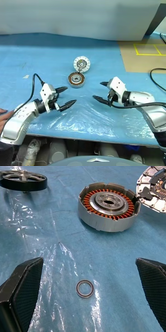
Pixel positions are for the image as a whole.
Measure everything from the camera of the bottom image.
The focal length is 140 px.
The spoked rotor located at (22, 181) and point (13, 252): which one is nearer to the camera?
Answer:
Point (13, 252)
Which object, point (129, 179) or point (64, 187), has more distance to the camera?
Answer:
Point (129, 179)
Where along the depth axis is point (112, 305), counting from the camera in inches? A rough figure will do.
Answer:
6 inches
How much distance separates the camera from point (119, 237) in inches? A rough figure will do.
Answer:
8 inches
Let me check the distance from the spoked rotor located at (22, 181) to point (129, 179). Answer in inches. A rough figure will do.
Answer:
9 inches
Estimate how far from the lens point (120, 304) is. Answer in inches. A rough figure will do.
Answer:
6 inches
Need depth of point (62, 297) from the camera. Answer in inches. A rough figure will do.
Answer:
6 inches
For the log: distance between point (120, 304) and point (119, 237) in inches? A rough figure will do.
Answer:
4 inches
